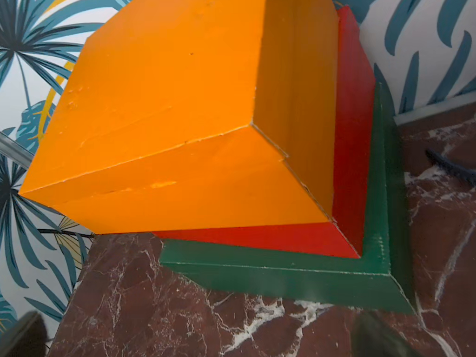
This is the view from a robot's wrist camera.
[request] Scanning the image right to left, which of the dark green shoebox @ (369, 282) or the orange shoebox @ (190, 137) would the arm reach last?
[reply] The orange shoebox
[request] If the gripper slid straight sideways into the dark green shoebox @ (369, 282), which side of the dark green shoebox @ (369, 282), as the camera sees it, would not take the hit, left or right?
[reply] Right
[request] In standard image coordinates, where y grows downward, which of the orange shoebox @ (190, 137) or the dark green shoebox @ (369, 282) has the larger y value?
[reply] The dark green shoebox
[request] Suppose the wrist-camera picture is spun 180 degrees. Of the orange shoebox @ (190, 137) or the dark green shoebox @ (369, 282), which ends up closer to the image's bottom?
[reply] The orange shoebox
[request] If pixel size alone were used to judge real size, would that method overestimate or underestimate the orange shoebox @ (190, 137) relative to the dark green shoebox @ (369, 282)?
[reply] Overestimate
